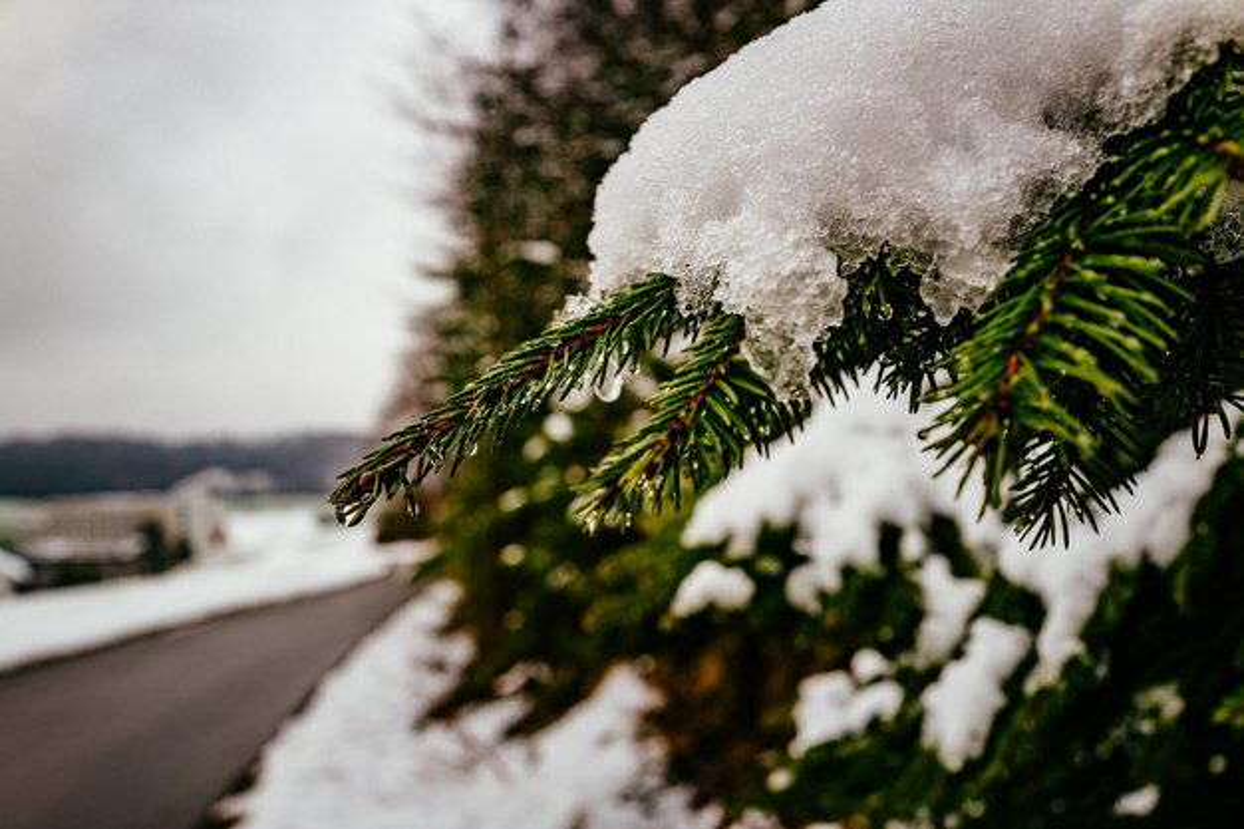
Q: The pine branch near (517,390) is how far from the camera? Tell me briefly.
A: In this image, the depth of the pine branch near (517,390) is roughly 24.0cm.
